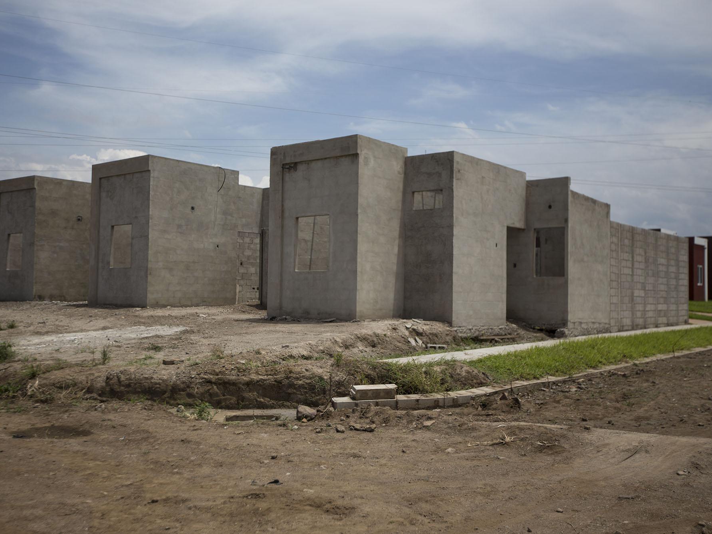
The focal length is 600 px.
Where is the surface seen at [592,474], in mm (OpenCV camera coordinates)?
(1999, 1755, 5065)

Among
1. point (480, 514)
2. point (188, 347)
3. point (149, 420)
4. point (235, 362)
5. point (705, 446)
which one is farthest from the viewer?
point (188, 347)

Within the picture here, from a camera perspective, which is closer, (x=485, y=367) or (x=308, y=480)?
(x=308, y=480)

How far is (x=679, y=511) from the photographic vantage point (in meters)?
4.17

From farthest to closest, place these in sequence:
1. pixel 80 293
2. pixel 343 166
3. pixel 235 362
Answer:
pixel 80 293
pixel 343 166
pixel 235 362

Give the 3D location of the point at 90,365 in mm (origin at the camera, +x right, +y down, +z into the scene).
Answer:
(-3986, 1480, 8904)

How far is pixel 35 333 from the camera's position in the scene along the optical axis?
12.8 m

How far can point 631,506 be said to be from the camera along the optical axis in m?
4.29

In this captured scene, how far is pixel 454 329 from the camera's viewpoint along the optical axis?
48.4 ft

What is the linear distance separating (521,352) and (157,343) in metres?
7.00

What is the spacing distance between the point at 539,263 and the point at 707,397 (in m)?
12.6

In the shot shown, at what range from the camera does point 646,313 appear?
2174 cm

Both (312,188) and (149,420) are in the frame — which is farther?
(312,188)

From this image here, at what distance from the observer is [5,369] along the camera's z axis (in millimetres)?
8880

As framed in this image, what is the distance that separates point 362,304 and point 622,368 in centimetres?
584

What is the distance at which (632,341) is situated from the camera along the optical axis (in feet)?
50.1

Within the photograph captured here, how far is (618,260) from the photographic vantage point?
66.0 feet

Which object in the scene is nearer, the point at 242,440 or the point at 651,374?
the point at 242,440

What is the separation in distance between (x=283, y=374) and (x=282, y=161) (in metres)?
8.88

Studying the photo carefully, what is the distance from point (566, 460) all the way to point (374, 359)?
15.9 ft

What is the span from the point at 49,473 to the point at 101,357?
5.00 m

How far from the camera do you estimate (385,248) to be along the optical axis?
49.9 feet

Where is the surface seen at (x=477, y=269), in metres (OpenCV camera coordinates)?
(3.17, 0.07, 15.60)
